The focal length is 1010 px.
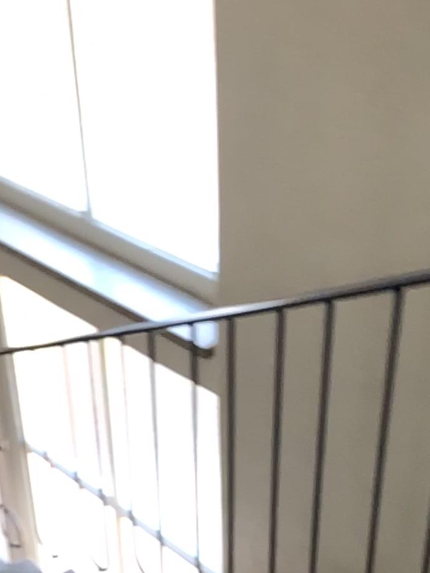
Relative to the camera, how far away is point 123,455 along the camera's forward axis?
2905mm

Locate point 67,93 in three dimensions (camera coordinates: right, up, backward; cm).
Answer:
(-45, 59, -320)

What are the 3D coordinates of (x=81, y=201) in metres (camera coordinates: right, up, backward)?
(-0.43, 0.27, -3.36)

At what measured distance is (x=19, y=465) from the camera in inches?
143

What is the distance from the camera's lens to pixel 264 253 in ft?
8.06

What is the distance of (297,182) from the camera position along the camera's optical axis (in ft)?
7.53

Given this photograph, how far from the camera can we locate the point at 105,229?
131 inches

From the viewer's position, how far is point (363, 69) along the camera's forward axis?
2055 millimetres

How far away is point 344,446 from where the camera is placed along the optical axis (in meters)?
2.48

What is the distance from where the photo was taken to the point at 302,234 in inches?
92.2

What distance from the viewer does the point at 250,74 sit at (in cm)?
229

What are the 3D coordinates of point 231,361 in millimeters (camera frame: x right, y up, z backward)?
(45, -198, -2663)

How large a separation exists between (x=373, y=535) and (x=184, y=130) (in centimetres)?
122
